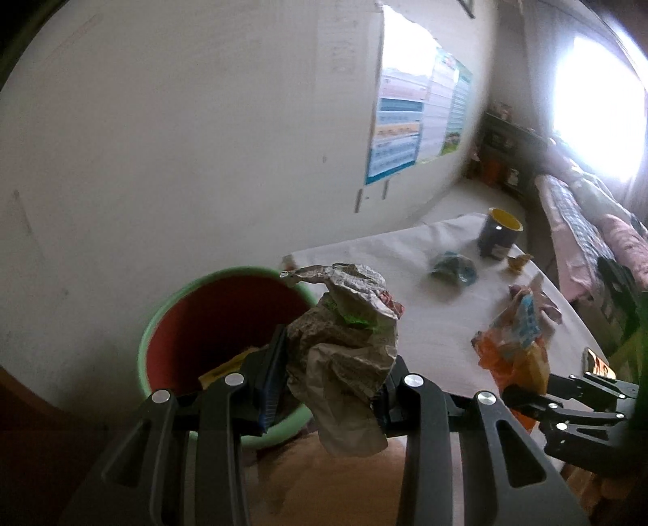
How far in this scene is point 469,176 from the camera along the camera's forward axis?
6.563ft

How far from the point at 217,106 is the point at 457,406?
431 millimetres

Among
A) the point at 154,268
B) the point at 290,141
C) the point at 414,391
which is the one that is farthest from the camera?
the point at 290,141

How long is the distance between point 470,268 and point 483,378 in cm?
18.6

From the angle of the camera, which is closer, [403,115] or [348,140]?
[348,140]

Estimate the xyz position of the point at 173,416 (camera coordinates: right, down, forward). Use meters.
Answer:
(-0.046, 0.044, 0.057)

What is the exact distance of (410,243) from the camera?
454 millimetres

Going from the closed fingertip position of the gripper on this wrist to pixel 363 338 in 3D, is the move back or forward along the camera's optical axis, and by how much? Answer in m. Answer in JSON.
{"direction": "back", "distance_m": 0.043}

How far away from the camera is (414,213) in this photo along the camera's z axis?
1.263m

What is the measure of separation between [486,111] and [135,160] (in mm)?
2729

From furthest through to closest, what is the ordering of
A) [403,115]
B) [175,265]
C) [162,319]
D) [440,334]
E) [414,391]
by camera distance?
[403,115] > [175,265] > [440,334] > [162,319] > [414,391]

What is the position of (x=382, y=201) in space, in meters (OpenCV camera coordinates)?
(0.219, -0.272, 0.896)

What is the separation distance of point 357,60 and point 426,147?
26.79 inches

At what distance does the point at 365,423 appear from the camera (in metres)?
0.079

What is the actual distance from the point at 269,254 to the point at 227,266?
11.6 centimetres

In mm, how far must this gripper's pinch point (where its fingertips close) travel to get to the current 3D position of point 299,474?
126

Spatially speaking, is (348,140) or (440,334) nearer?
(440,334)

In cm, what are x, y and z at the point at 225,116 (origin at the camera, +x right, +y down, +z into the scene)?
(-15.6, -24.8, 31.4)

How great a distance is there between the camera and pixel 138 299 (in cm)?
35.1

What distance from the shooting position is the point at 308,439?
19.3 cm

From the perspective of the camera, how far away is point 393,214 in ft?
3.397

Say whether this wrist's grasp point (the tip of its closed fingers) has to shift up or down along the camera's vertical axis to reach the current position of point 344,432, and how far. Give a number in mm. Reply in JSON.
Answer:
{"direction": "down", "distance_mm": 24}

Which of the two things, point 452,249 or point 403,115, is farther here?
point 403,115

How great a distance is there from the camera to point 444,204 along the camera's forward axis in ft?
5.022

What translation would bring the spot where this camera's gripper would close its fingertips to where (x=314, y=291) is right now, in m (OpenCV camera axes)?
(-0.014, -0.008, 0.226)

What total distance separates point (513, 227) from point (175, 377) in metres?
0.685

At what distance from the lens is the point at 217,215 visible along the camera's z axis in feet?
1.350
